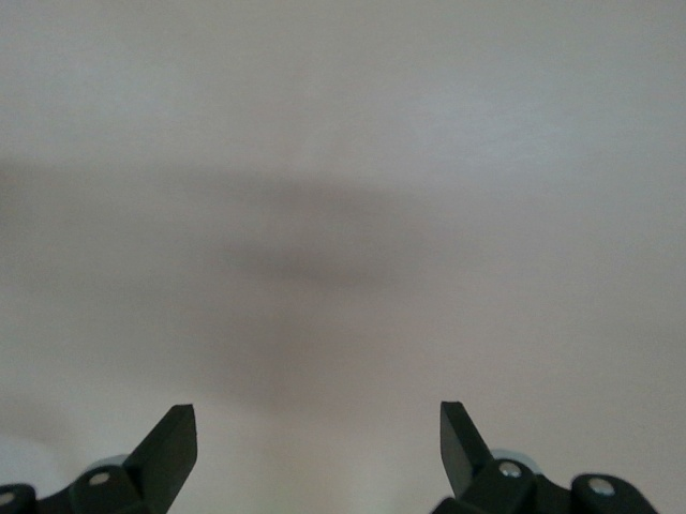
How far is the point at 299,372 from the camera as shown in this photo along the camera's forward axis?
1.840 ft

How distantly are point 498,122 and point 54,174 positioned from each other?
0.568m

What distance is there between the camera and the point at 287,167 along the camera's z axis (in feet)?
1.636

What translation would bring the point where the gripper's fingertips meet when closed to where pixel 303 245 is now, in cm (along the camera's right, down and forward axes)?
(-4.1, -7.6, 35.5)

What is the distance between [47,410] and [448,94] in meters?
0.744

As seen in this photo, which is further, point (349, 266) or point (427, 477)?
point (427, 477)

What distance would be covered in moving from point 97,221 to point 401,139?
1.369ft

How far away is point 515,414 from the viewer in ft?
1.727

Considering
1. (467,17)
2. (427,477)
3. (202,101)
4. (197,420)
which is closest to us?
(467,17)

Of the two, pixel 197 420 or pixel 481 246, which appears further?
pixel 197 420

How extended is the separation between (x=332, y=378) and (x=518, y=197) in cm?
32.5

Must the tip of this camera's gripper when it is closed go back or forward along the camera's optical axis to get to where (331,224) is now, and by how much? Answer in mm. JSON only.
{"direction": "forward", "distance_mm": 343}

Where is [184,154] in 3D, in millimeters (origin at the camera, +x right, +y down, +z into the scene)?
(-201, -130, 515)

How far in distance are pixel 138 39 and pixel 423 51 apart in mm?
337

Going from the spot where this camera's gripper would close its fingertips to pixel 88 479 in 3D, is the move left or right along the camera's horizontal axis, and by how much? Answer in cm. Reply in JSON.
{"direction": "left", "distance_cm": 5.3}

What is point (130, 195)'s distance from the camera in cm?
54.0

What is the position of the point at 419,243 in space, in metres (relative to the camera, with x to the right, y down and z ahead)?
(0.088, -0.018, 0.496)

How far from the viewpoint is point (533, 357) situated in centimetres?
50.6

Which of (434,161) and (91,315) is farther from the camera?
(91,315)

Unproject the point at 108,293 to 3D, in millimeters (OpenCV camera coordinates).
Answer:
(-334, 50, 580)

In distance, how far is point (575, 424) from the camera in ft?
1.696

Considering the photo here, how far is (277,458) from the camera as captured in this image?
1.965 feet

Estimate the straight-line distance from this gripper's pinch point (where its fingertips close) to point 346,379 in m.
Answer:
0.402

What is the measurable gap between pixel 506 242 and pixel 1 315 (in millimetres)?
725

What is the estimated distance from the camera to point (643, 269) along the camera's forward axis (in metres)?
0.463

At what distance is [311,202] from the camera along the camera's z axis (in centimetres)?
50.5

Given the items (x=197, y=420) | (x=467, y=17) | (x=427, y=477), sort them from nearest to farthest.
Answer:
(x=467, y=17) < (x=427, y=477) < (x=197, y=420)
